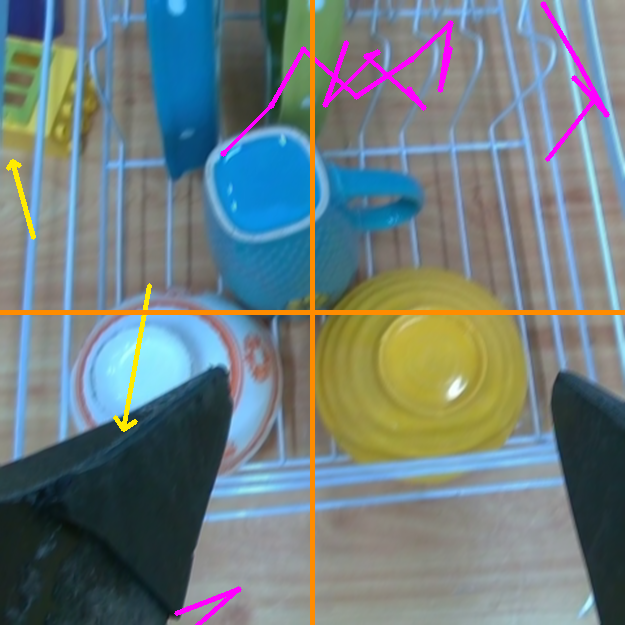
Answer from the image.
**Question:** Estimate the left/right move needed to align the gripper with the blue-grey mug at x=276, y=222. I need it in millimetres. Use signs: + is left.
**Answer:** 49

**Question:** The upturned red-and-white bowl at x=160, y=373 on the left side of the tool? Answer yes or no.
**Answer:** Yes.

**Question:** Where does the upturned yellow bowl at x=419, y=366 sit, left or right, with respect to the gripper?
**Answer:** right

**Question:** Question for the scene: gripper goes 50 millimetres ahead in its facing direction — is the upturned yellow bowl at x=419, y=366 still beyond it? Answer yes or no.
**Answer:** Yes.

